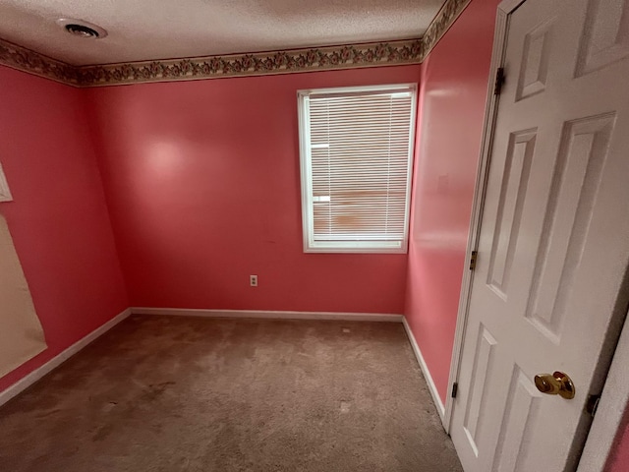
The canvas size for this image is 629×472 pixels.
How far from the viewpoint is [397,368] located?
199cm

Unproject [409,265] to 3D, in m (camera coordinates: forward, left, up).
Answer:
(2.39, -0.91, -0.29)

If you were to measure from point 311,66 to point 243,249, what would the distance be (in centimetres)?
176

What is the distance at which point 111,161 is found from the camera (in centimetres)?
241

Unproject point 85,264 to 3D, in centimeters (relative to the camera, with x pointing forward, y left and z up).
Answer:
(232, 215, -26)

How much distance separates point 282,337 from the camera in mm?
2387

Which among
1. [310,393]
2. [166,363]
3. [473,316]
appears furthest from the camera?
[166,363]

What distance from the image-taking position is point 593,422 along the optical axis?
24.5 inches

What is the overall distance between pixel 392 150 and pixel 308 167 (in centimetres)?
77

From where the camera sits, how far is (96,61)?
2121 mm

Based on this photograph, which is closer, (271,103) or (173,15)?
(173,15)

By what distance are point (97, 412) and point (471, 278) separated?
2470 millimetres

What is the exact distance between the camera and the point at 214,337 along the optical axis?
94.9 inches

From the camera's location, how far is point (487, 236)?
1079 millimetres

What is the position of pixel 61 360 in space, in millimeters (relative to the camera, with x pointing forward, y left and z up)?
(2117, 2159, -1061)

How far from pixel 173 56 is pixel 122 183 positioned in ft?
4.21

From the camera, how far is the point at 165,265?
8.75ft

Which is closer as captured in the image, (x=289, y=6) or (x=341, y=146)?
(x=289, y=6)

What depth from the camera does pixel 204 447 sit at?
143cm

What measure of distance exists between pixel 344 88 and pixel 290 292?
6.50ft

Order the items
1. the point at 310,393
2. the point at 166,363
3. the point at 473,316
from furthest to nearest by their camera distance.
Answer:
the point at 166,363
the point at 310,393
the point at 473,316

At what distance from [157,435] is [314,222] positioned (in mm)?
1902

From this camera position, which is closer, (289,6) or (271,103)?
(289,6)
